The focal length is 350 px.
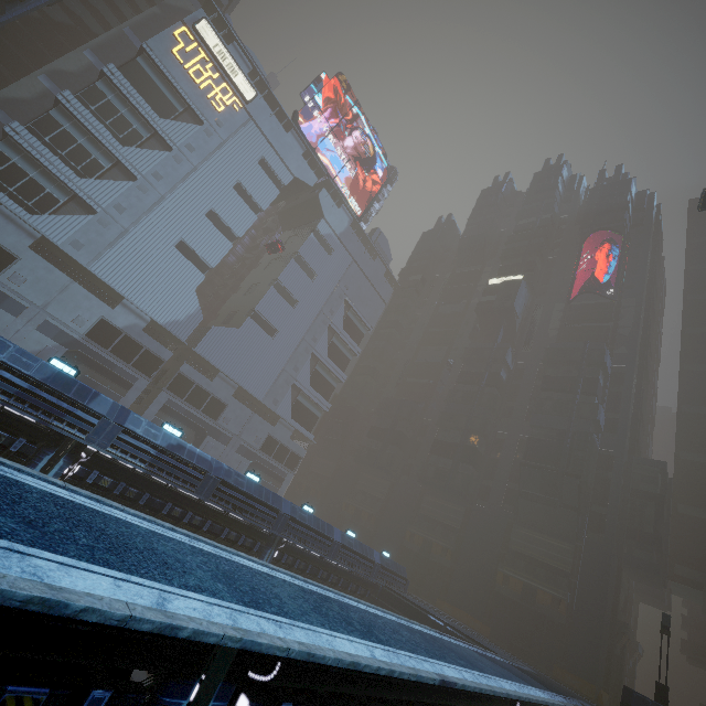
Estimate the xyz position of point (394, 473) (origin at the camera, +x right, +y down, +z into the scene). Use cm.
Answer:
(620, 1811, 5294)

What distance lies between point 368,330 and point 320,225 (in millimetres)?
21016

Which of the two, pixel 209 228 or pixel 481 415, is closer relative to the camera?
pixel 209 228

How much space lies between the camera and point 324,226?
5881 cm

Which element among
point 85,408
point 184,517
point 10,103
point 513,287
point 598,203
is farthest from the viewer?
point 598,203

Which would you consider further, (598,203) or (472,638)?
(598,203)

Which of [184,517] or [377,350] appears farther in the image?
[377,350]

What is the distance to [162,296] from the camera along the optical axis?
136 feet

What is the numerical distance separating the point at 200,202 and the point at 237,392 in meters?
25.7

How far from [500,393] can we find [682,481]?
2098 cm

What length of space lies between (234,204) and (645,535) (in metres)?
61.4

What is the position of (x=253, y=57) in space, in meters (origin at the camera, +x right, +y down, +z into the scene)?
(-15.75, -46.55, 55.69)

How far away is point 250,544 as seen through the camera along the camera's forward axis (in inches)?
867

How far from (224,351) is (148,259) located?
13800 millimetres

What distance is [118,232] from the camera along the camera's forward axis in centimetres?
3812

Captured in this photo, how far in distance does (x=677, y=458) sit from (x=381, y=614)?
4366cm

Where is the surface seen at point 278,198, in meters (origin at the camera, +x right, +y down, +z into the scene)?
(-13.03, -27.11, 61.75)

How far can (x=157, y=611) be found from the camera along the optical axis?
3.96 metres

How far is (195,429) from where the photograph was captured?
146 feet

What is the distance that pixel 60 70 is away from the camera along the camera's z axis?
3678cm

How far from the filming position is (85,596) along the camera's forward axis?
11.4 ft

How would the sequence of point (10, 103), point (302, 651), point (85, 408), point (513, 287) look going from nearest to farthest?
point (302, 651), point (85, 408), point (10, 103), point (513, 287)

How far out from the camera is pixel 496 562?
130 feet
